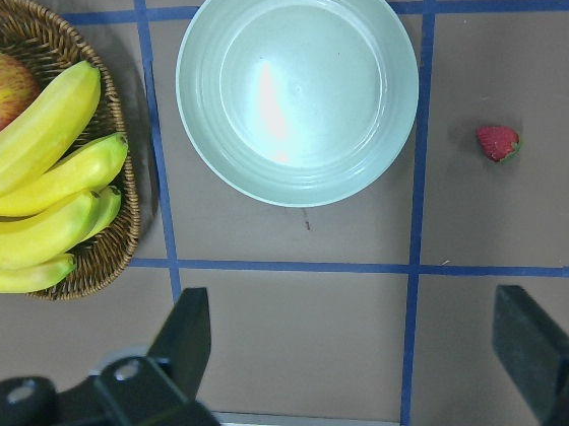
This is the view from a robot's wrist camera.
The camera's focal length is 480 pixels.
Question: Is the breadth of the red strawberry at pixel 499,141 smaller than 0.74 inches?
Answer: No.

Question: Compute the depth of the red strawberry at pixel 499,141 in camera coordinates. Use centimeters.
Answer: 38.5 centimeters.

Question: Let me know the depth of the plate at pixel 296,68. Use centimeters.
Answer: 39.9 centimeters.

